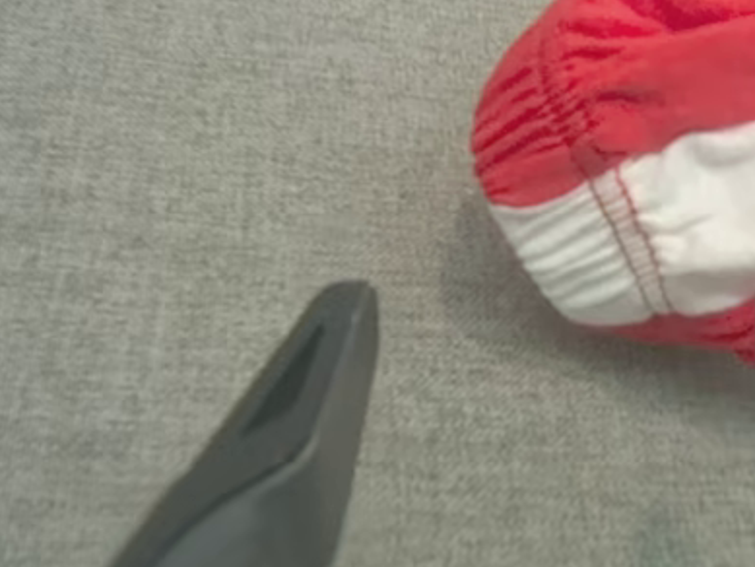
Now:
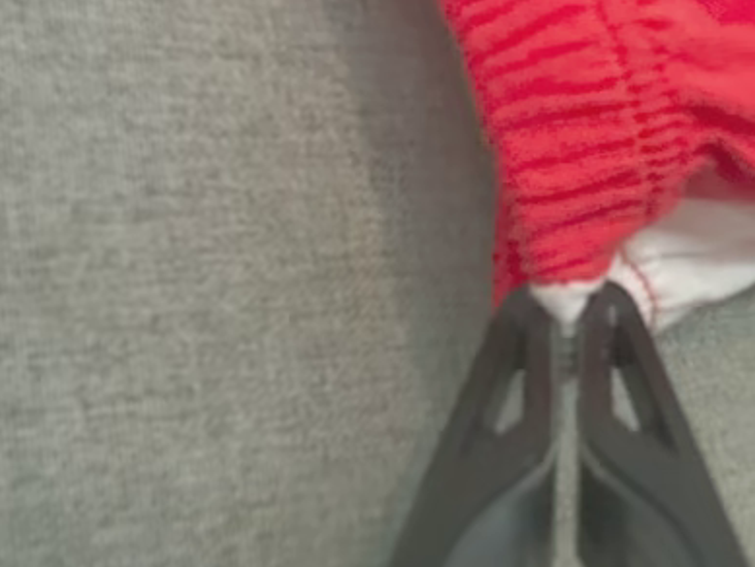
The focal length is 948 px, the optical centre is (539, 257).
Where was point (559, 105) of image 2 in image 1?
moved
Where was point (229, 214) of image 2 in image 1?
out of view
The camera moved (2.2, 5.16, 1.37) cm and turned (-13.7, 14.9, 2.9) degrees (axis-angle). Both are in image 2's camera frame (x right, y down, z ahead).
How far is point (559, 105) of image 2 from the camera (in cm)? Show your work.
Match in image 1: it moved, so can't triangulate
Depth by eye ~ 10.9 cm
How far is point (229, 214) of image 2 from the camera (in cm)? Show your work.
Match in image 1: out of view, so can't triangulate
Depth by eye ~ 10.6 cm
